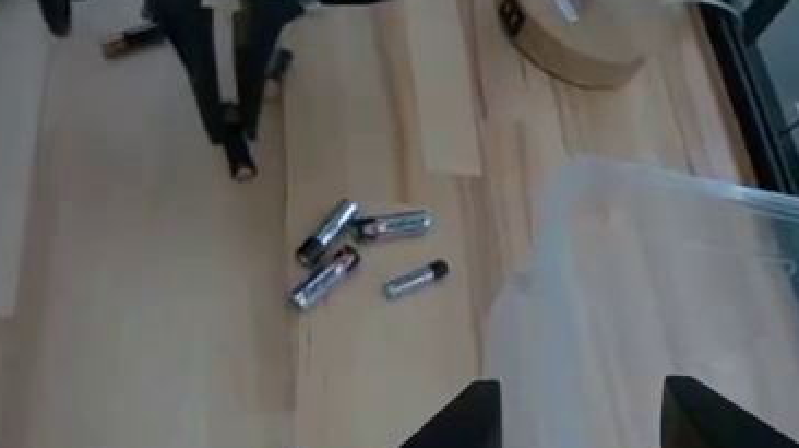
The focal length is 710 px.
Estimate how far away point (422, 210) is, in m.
0.467
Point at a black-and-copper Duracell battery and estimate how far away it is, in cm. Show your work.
Pixel: (324, 278)
Edge pixels: (297, 306), (354, 249)
Size in pixels = √((354 - 297)² + (306 - 249)²) = 81 px
Physical size ≈ 4.9 cm
Distance = focal length × physical size / size in pixels = 710 × 4.9 / 81 = 43.0 cm
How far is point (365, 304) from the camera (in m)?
0.432
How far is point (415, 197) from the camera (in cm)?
47.7
